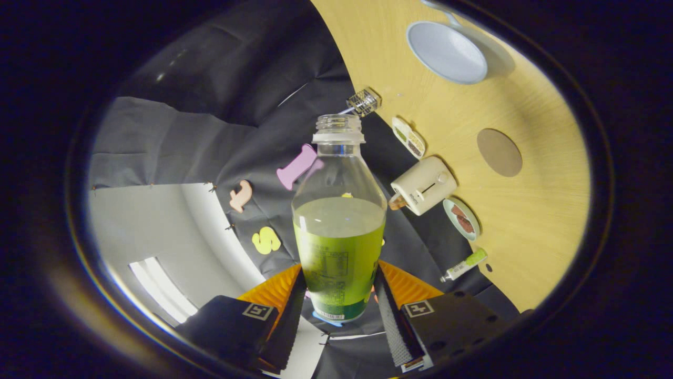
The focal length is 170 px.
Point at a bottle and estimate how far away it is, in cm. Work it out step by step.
Pixel: (339, 203)
Edge pixels: (293, 212), (384, 223)
Apparent size = √((384 − 293)² + (223 − 212)²) = 92 px
Physical size ≈ 5.1 cm
Depth = focal length × physical size ÷ apparent size = 170 × 5.1 ÷ 92 = 9.4 cm
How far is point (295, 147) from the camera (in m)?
0.863
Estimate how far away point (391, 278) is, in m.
0.097
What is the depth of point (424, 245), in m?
0.701
